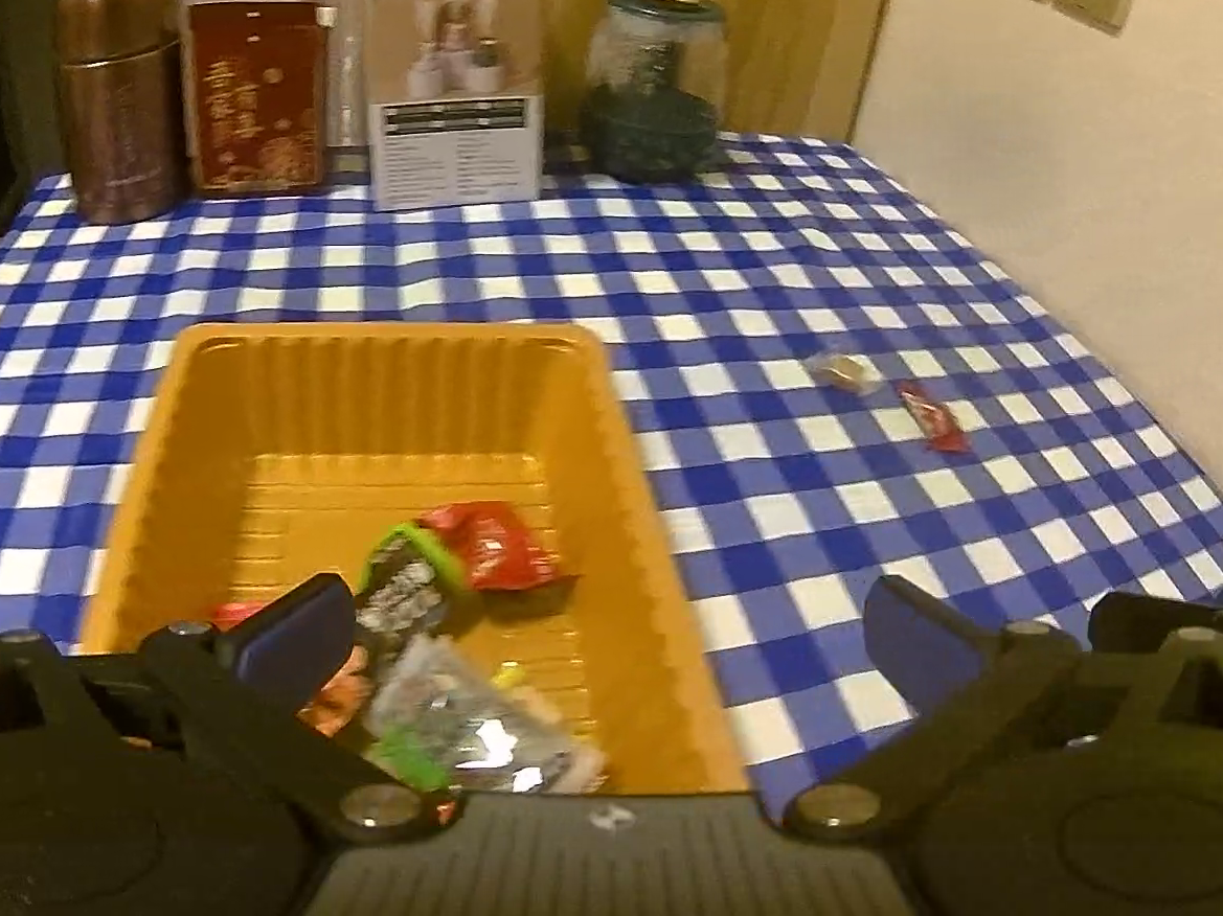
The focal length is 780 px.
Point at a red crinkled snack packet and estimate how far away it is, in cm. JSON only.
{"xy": [500, 553], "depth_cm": 31.4}
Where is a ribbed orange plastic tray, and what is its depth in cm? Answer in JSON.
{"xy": [291, 444], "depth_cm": 37.4}
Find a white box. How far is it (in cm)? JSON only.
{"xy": [453, 35], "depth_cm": 51.3}
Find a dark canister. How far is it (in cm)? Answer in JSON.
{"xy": [116, 25], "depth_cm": 44.8}
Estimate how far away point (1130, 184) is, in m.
0.49
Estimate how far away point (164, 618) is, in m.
0.25
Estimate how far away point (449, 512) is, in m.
0.33
